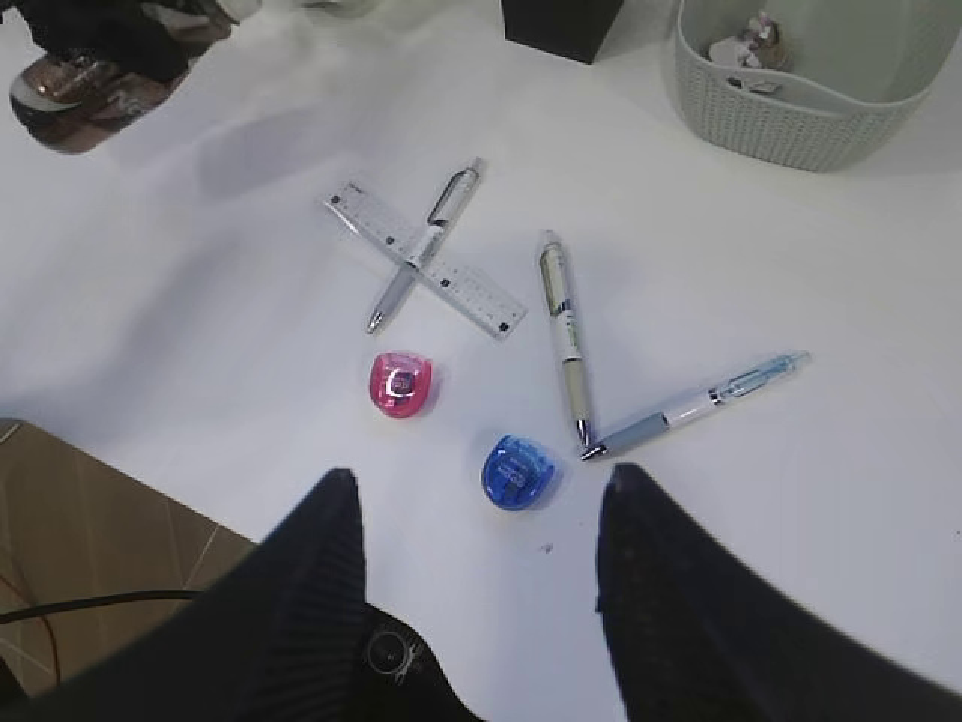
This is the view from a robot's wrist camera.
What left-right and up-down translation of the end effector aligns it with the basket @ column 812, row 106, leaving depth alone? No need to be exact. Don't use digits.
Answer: Right: twenty centimetres, up: two centimetres.
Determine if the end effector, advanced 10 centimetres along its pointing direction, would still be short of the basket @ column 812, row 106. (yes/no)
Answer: Yes.
